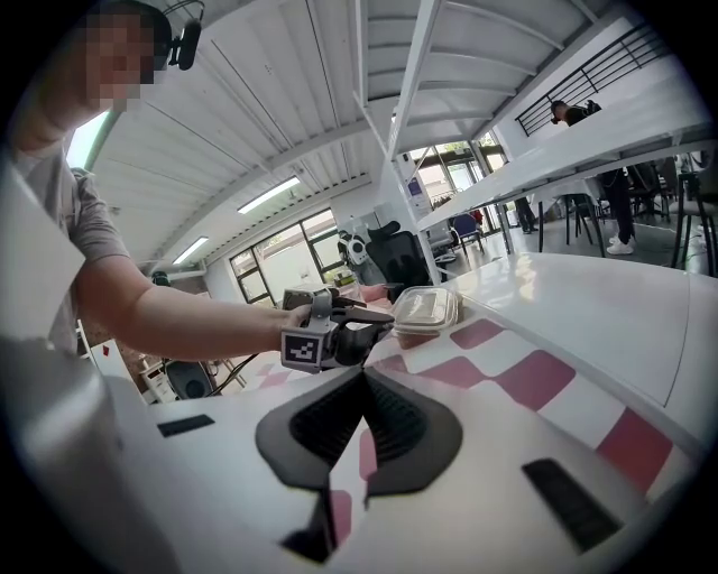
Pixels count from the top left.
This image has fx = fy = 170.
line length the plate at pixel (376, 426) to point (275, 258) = Plate not found.
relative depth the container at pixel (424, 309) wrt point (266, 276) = -3.826 m.
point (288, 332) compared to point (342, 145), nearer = Point (288, 332).
